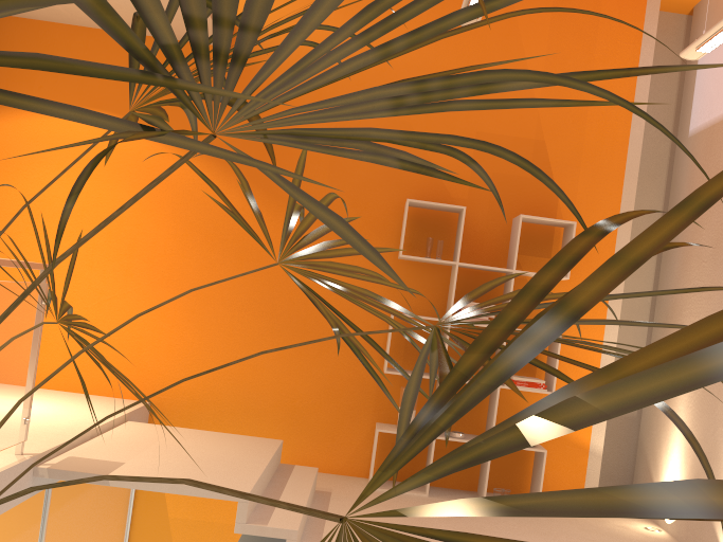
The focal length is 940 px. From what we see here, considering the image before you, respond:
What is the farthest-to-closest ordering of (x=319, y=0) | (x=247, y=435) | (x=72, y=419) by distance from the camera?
1. (x=247, y=435)
2. (x=72, y=419)
3. (x=319, y=0)

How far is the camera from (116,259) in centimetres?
683

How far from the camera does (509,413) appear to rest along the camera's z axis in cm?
676

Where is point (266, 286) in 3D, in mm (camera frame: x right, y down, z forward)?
(-682, 112, 6813)

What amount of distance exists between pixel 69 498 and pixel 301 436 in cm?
191

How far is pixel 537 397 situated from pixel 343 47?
19.7 ft

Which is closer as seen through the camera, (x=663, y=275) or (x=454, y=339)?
(x=454, y=339)

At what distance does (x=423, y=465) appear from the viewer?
266 inches

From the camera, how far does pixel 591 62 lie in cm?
683

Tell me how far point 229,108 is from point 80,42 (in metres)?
1.15

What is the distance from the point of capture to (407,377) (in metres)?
2.28

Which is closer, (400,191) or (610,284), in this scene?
(610,284)

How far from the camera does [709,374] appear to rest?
0.65 metres

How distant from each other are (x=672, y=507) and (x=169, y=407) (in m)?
6.41

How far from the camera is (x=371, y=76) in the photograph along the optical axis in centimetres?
685

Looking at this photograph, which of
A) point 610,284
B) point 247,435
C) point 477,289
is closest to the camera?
point 610,284

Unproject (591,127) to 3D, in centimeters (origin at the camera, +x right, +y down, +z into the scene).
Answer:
(169, -105, 682)

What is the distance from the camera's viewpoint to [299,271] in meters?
2.31

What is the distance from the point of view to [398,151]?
147 centimetres

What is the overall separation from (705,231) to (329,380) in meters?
2.82

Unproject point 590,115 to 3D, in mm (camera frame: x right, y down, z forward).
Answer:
(1678, -1138, 6822)

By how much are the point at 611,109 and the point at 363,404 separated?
2820 mm
